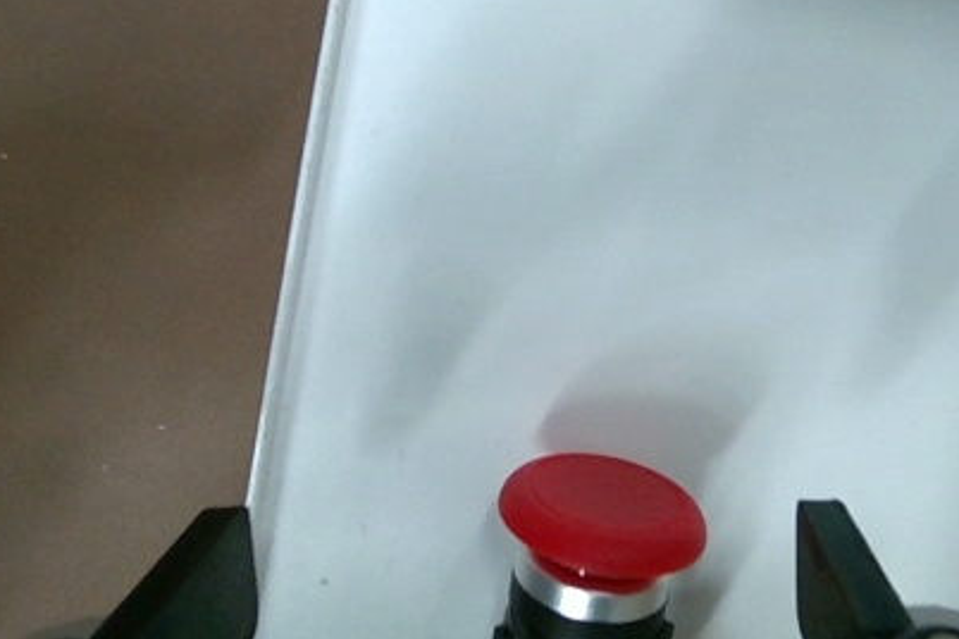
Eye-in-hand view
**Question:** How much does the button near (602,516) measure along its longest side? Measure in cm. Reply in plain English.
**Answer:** The maximum extent of the button near (602,516) is roughly 3.9 centimeters.

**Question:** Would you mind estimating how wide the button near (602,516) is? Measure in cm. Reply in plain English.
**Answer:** To grasp the button near (602,516), the gripper must open about 2.6 centimeters.

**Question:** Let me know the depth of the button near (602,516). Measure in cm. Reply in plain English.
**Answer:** The depth of the button near (602,516) is 16.9 centimeters.

